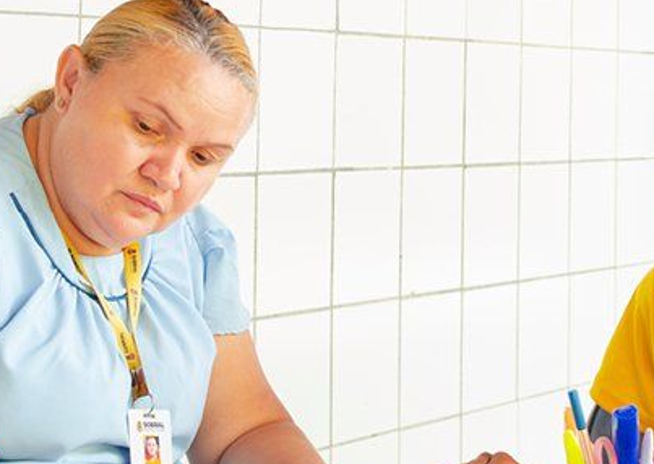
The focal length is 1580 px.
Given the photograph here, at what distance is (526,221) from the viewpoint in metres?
3.53

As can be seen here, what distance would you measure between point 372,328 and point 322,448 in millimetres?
267

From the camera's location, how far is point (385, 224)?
3.11 meters

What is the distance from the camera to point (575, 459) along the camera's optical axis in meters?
1.44

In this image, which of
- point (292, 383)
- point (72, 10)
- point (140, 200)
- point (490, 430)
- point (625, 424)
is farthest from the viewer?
point (490, 430)

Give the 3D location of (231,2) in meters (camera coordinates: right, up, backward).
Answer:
(-0.16, 0.39, -2.71)

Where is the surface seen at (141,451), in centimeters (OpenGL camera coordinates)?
(-21, -25, -179)

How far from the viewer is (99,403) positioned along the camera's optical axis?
69.6 inches

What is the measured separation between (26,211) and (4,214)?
0.12 ft

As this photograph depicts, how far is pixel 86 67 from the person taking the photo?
1806 mm

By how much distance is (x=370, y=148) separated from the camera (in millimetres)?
3068

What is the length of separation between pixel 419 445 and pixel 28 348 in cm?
163

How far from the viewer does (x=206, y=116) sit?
178 centimetres

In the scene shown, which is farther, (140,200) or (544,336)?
(544,336)

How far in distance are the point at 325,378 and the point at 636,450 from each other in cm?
154

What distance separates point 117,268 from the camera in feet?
6.10

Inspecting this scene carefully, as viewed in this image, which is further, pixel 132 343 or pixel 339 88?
pixel 339 88

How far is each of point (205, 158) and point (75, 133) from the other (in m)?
0.15

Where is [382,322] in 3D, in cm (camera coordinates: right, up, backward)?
(11, -18, -311)

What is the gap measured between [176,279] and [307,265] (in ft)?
3.20

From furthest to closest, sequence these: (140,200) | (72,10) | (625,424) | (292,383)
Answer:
(292,383) > (72,10) > (140,200) > (625,424)

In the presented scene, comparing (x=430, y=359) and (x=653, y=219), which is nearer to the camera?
(x=430, y=359)

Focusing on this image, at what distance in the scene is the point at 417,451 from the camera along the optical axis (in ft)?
10.6
